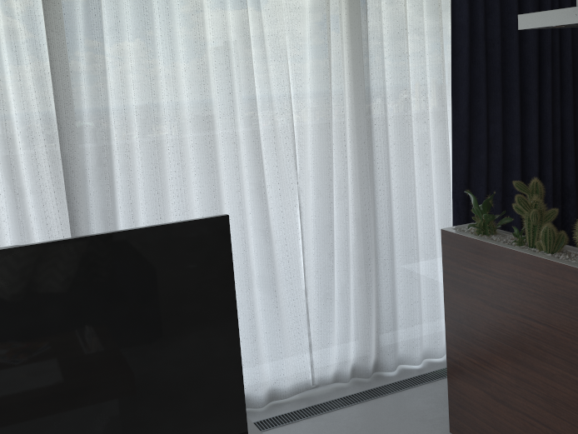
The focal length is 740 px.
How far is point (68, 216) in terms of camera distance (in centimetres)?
330

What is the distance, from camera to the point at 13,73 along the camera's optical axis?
3.16m

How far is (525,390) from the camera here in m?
2.86

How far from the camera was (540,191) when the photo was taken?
9.21 feet

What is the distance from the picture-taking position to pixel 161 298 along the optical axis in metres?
2.14

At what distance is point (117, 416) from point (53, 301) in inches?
15.2

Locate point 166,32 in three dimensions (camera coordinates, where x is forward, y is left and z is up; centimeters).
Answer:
(334, 55, 84)

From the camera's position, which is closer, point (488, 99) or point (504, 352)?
point (504, 352)

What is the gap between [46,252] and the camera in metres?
2.00

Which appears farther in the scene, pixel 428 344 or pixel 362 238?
pixel 428 344

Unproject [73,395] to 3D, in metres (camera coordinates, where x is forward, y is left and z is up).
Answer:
(2.09, 0.59, -0.49)

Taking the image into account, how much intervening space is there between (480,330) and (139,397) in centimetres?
153

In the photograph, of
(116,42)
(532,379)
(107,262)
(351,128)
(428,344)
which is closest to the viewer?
(107,262)

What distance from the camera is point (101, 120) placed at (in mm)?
3241

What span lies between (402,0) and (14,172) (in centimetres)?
206

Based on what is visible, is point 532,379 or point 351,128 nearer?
point 532,379

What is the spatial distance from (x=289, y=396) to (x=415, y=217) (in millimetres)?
1160

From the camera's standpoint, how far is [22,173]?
325cm

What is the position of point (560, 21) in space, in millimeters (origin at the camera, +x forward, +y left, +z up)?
(2683, -1019, 735)

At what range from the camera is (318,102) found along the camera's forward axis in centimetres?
370

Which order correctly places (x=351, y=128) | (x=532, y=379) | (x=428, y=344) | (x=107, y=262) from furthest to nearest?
(x=428, y=344)
(x=351, y=128)
(x=532, y=379)
(x=107, y=262)

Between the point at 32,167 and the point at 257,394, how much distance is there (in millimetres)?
1568

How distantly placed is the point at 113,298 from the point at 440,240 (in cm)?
247
